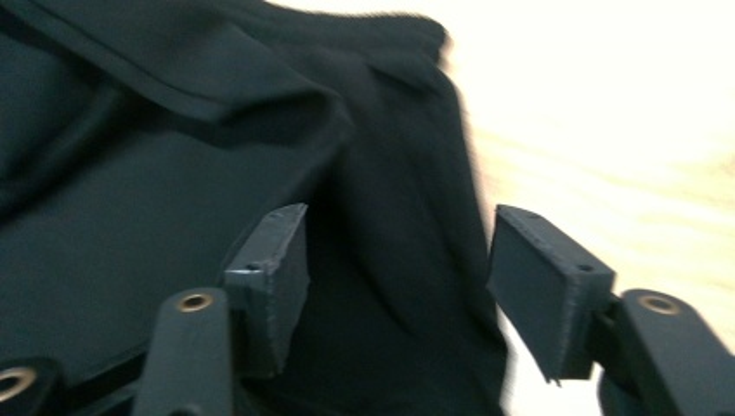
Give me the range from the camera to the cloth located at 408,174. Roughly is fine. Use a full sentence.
The distance from the camera to the cloth located at 408,174 is 19 cm.
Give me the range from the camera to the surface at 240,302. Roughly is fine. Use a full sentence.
The distance from the camera to the surface at 240,302 is 7 cm.
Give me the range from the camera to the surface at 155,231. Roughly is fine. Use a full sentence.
The distance from the camera to the surface at 155,231 is 18 cm.
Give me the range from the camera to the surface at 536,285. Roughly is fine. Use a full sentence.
The distance from the camera to the surface at 536,285 is 8 cm.
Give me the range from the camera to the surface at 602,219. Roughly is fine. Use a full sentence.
The distance from the camera to the surface at 602,219 is 17 cm.
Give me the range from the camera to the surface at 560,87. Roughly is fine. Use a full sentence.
The distance from the camera to the surface at 560,87 is 21 cm.
